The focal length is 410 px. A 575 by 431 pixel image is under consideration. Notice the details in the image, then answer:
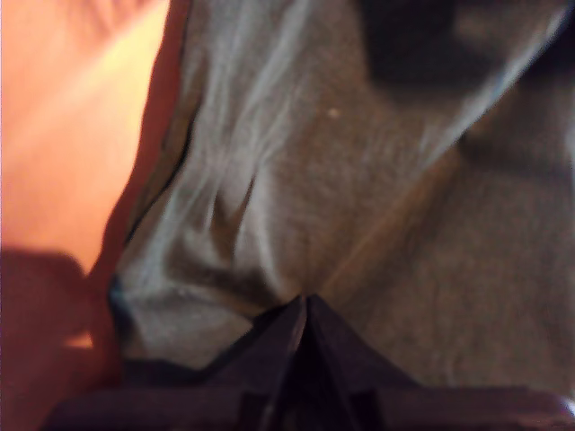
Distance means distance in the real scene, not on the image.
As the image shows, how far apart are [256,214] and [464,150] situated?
85 mm

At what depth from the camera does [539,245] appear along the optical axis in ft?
0.530

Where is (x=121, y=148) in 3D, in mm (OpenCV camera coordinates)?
(-48, -21, 112)

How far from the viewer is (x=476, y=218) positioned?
0.512ft

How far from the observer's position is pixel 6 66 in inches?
4.07

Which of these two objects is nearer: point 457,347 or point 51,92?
point 51,92

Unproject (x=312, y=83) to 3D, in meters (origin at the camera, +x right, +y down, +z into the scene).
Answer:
(0.005, -0.047, 0.134)

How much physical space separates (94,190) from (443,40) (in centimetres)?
12.5

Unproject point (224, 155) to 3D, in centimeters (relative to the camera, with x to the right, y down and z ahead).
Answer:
(-2.2, -2.0, 12.1)

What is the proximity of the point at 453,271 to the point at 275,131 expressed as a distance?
85mm

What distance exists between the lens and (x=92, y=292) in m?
0.113

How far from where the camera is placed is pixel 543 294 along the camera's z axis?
0.162 meters

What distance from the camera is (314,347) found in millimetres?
112

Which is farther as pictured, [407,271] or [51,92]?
[407,271]

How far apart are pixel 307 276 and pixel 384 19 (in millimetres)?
91

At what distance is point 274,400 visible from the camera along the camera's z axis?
79mm

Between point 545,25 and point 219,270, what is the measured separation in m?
0.150

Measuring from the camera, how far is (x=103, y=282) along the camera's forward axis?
113mm

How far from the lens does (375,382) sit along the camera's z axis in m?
0.080

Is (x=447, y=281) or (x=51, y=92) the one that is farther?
(x=447, y=281)

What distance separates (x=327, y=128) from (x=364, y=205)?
0.095 feet
